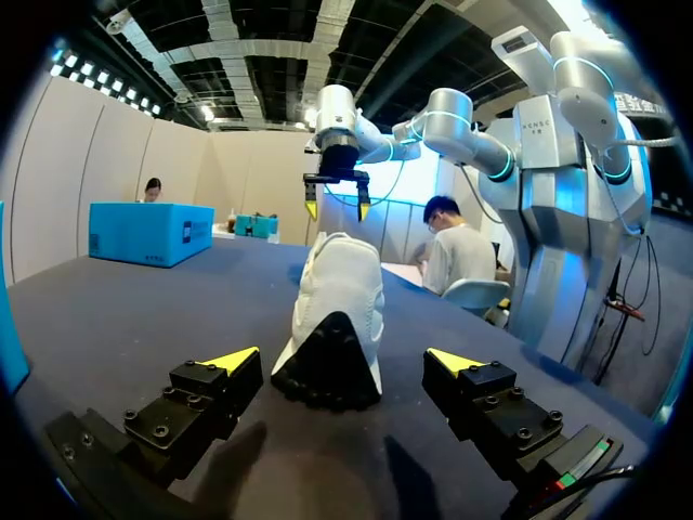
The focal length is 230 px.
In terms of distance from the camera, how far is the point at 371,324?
149mm

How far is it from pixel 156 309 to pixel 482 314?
128.6cm

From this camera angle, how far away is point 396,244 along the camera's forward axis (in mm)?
2171

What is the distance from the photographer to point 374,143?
21.83 inches

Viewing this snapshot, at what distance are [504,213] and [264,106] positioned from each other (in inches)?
220.15

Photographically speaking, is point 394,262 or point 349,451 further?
point 394,262

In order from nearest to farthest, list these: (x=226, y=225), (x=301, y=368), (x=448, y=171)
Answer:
(x=301, y=368) → (x=226, y=225) → (x=448, y=171)

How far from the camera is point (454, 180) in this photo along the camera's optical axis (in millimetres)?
2473

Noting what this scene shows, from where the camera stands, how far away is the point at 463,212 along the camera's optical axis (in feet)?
8.559

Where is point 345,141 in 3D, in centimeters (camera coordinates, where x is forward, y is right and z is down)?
(37.6, 0.3, -22.6)

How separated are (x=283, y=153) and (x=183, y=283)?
91.68 inches

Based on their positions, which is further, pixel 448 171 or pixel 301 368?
pixel 448 171

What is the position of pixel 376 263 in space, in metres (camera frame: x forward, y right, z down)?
(0.150, 0.021, -0.001)

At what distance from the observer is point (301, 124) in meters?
4.844

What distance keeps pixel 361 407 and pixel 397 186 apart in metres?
2.027

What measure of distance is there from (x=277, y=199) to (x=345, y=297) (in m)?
2.433

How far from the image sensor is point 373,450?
113 millimetres

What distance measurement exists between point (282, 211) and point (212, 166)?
1.073 meters

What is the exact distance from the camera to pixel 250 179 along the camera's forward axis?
228.3 centimetres

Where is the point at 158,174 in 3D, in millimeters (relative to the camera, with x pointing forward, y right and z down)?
(1696, -1981, -963)

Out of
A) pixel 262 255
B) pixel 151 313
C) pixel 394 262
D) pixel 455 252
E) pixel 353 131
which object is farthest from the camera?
pixel 394 262

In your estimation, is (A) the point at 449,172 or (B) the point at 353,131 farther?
(A) the point at 449,172

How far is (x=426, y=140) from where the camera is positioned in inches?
19.28
